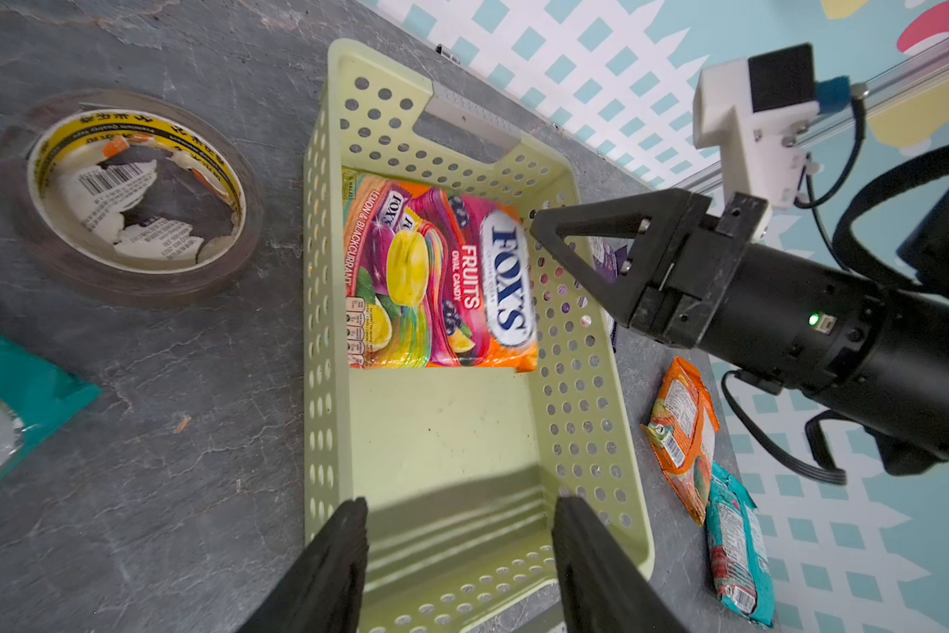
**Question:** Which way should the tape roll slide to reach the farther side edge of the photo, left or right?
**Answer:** right

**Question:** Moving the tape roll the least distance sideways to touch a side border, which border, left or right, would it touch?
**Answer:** left

